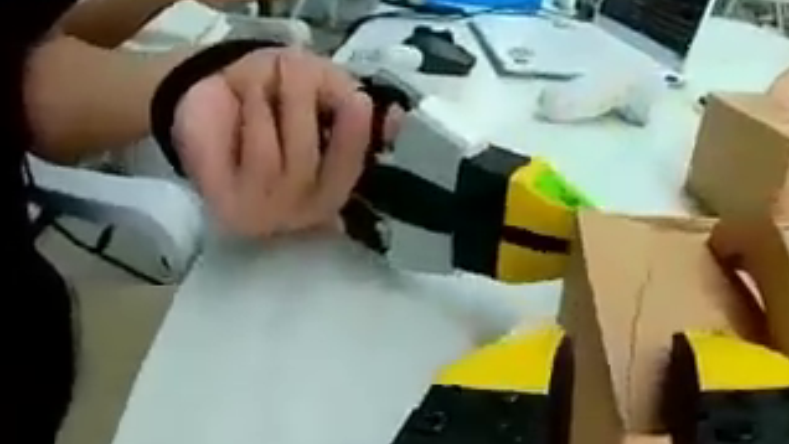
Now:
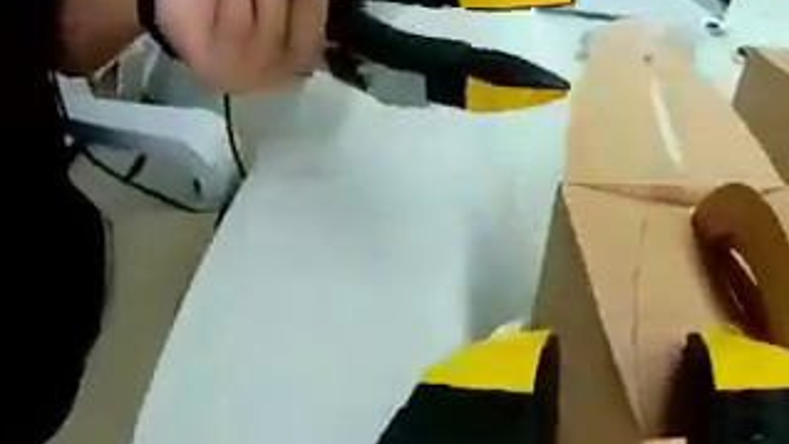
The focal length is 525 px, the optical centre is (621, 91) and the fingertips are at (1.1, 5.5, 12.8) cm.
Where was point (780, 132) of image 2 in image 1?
[744, 174]
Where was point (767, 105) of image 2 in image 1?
[730, 149]
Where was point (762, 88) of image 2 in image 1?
[724, 133]
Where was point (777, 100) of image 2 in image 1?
[740, 143]
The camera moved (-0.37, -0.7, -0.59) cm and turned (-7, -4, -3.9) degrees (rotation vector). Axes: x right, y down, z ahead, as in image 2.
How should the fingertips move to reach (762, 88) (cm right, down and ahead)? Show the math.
In image 1: (724, 133)
Lens distortion: too large to triangulate
Estimated depth ≈ 37.2 cm
Right of the camera ≈ 10.3 cm
Down from the camera ≈ -0.2 cm
Offset = (right, down, depth) - fingertips = (10.3, -0.2, 37.2) - (1.1, 5.5, 12.8) = (9.2, -5.7, 24.4) cm
Between the fingers? no
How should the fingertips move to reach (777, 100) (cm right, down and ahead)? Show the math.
In image 1: (740, 143)
Lens distortion: too large to triangulate
Estimated depth ≈ 35.8 cm
Right of the camera ≈ 11.0 cm
Down from the camera ≈ 0.6 cm
Offset = (right, down, depth) - fingertips = (11.0, 0.6, 35.8) - (1.1, 5.5, 12.8) = (9.9, -4.9, 23.0) cm
Between the fingers? no
